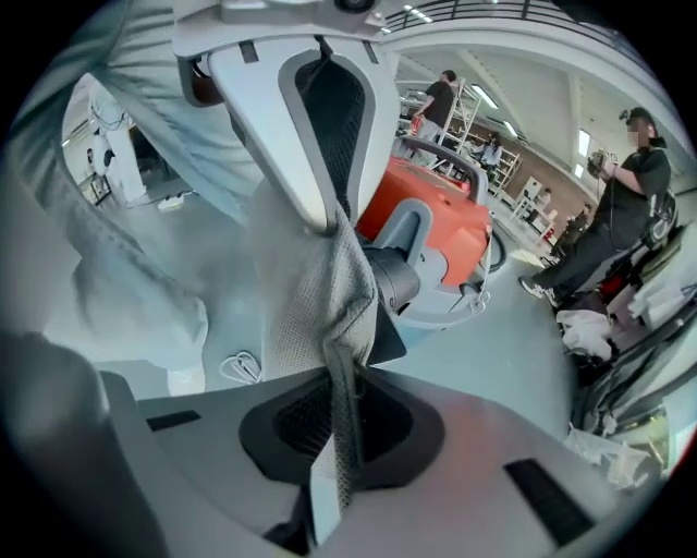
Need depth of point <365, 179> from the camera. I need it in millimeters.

82 mm

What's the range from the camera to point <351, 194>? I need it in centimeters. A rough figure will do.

8 cm

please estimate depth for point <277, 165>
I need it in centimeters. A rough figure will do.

7 cm

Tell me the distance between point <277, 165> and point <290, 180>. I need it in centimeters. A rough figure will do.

1 cm

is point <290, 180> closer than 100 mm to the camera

Yes

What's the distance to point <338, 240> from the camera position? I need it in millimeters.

89 mm

